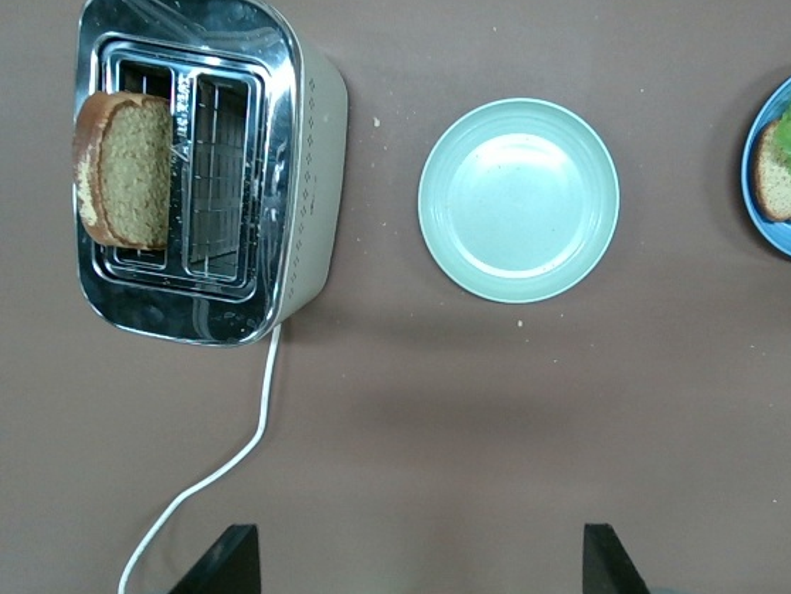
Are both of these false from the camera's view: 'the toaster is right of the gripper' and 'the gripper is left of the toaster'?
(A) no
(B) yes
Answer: B
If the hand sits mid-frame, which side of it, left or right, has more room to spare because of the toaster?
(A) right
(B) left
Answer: A
